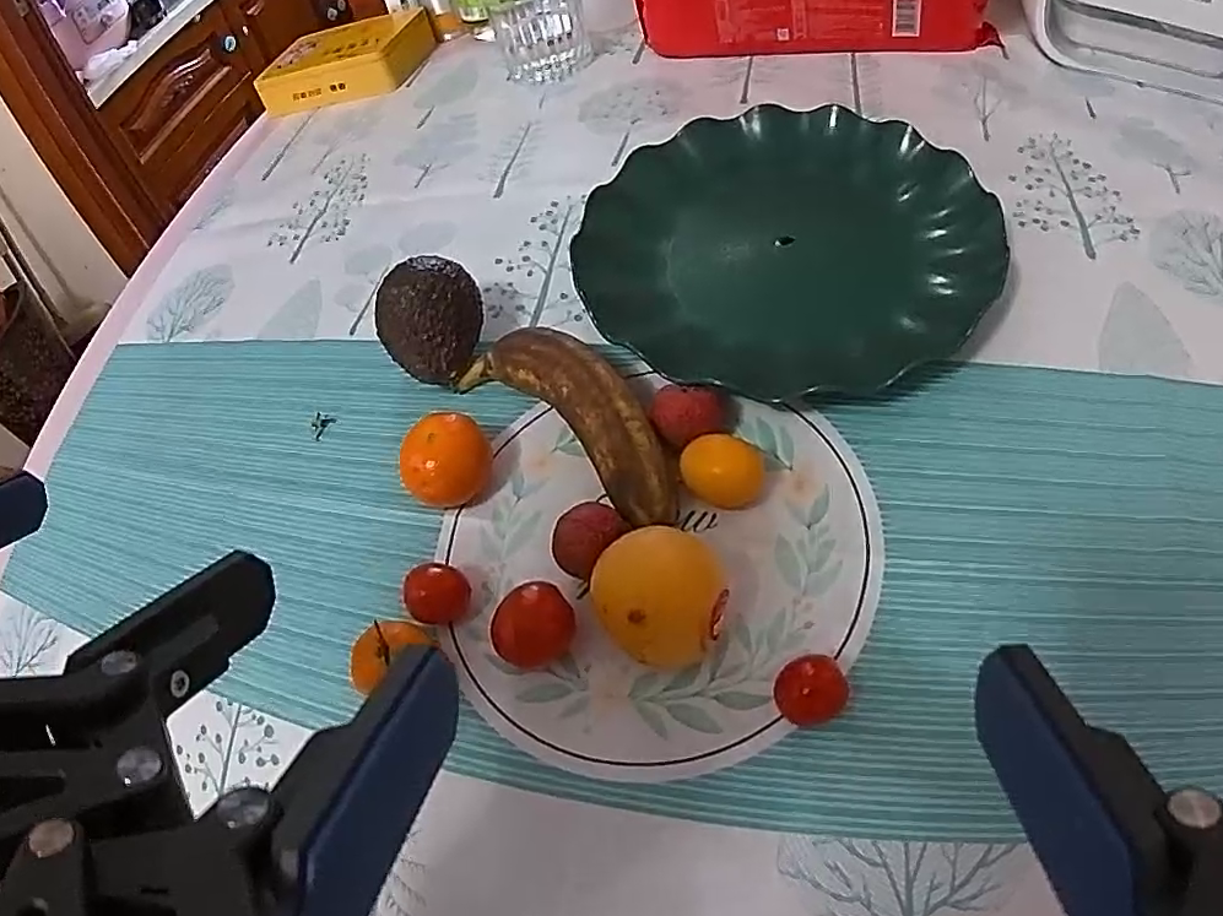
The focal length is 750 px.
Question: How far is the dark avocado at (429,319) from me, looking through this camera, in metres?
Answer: About 0.364 metres.

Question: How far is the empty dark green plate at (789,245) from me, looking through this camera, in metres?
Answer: About 0.418 metres.

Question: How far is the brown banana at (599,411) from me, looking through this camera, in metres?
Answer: About 0.335 metres.

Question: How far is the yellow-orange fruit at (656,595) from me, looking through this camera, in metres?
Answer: About 0.269 metres.

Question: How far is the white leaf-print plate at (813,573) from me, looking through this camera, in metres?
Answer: About 0.316 metres.

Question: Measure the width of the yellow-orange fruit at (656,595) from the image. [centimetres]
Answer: Around 5.4 centimetres across.

